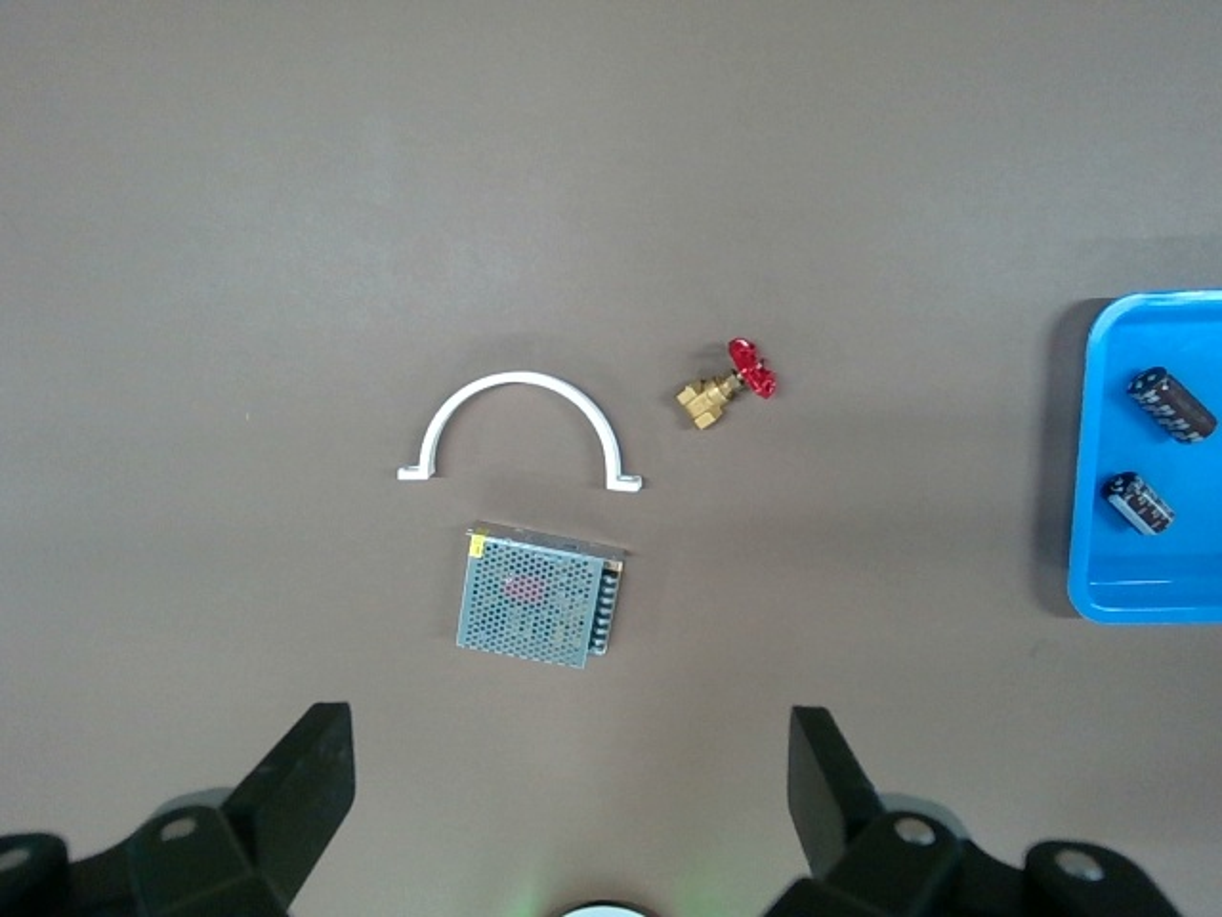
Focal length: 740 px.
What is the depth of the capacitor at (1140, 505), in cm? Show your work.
Actual size ≈ 5.6 cm
Endpoints: (1113, 478), (1164, 529)
Size in the image = sqrt((1164 - 1113)^2 + (529 - 478)^2) = 72 px
Depth = focal length * actual size / size in the image = 740 * 5.6 / 72 = 57.6 cm
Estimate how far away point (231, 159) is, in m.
0.586
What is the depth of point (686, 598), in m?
0.639
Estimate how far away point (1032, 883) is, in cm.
9.6
